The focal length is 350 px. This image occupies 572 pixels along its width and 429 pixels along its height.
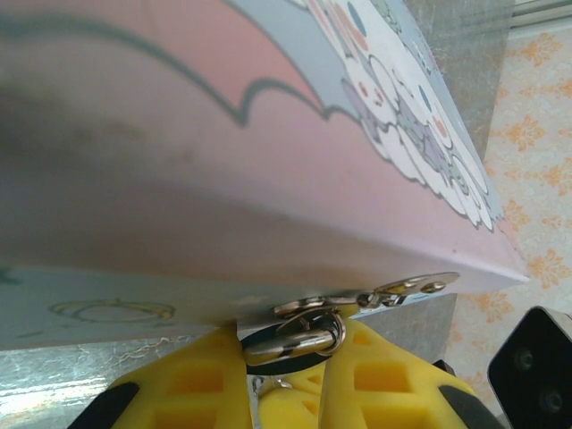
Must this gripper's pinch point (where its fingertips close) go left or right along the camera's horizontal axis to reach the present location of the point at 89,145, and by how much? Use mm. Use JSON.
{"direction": "left", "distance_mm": 17}

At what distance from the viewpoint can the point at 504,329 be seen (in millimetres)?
548

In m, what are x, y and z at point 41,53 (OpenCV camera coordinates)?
(-0.018, -0.012, 0.026)

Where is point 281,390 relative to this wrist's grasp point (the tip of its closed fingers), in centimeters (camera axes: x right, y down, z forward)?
(-0.1, 3.0, 3.6)

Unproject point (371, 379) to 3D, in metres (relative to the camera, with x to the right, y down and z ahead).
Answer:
(0.018, 0.033, 0.070)

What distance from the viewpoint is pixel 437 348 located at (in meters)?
0.49

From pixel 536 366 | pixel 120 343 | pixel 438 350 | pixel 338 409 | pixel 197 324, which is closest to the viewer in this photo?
pixel 338 409

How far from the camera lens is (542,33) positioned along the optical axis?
1.908 feet

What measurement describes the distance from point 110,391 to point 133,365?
108 mm

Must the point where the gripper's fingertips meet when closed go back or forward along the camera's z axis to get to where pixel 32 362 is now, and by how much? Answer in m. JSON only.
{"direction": "forward", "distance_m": 0.034}

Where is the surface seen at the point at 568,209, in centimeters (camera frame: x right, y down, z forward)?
(43.1, -0.9, 52.2)

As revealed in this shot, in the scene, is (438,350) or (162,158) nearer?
(162,158)

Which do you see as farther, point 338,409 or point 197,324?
point 197,324

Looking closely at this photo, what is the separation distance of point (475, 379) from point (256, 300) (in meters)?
0.64

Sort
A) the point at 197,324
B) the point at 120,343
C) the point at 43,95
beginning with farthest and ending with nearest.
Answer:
the point at 120,343 > the point at 197,324 > the point at 43,95

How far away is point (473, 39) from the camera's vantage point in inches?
16.71

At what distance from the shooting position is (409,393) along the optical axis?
6.1 cm

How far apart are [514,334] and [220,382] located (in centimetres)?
13.3

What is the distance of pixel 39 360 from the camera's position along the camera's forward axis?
0.13 m

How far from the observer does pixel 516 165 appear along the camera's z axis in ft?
1.89

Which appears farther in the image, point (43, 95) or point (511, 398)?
point (511, 398)

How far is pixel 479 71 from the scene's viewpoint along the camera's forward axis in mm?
459

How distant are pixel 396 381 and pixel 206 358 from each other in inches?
1.51

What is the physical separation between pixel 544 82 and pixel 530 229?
243 millimetres

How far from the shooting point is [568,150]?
1.751ft

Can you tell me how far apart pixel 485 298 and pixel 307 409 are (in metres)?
0.56

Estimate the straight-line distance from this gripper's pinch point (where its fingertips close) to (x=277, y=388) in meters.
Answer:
0.05
